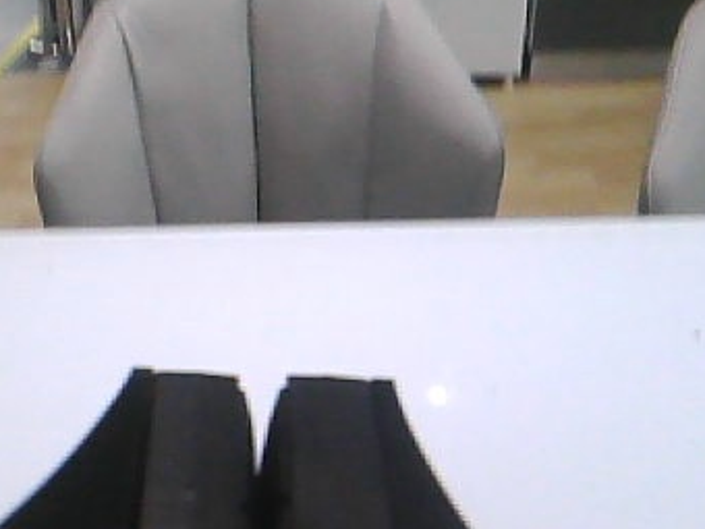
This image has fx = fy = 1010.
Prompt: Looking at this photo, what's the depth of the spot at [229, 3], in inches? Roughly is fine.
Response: Close to 43 inches.

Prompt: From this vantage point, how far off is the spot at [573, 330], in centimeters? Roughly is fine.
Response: 74 centimeters from the camera.

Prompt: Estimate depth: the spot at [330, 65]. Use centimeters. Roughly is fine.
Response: That's 110 centimeters.

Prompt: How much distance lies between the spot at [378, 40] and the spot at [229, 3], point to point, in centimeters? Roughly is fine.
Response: Estimated: 17 centimeters.

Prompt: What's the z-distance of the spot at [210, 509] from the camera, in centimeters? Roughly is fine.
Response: It's roughly 9 centimeters from the lens.

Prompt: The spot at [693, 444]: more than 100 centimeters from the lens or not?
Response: No.

